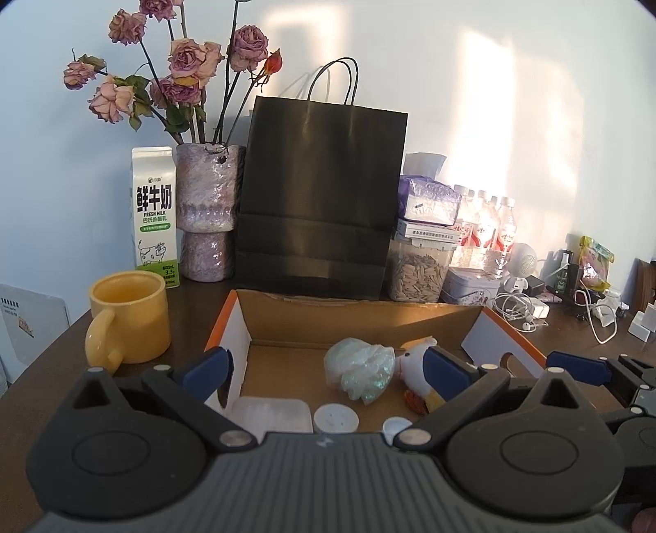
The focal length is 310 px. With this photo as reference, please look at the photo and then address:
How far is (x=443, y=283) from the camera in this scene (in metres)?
0.546

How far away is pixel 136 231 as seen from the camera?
0.407m

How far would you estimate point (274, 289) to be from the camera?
52.7 centimetres

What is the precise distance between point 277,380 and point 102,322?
19.0 centimetres

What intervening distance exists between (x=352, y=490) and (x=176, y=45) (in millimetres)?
472

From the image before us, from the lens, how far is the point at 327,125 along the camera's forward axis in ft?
1.492

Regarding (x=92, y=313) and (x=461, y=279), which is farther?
(x=461, y=279)

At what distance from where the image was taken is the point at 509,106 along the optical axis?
1.759 ft

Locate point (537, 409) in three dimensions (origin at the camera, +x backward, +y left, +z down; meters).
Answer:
(-0.060, -0.055, 0.035)

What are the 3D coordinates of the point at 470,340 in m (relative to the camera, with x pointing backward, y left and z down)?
(-0.384, -0.200, 0.093)

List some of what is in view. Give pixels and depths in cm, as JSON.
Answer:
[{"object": "yellow mug", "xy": [129, 318], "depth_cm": 26.3}, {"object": "milk carton", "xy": [155, 217], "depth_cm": 42.0}]

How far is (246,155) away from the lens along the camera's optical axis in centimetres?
45.6

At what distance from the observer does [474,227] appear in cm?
58.7

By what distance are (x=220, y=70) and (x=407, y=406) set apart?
637 mm

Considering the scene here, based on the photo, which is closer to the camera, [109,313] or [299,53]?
[109,313]

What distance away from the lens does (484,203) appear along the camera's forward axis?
591 millimetres

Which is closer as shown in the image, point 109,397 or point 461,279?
point 109,397

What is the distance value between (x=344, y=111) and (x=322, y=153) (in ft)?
0.267
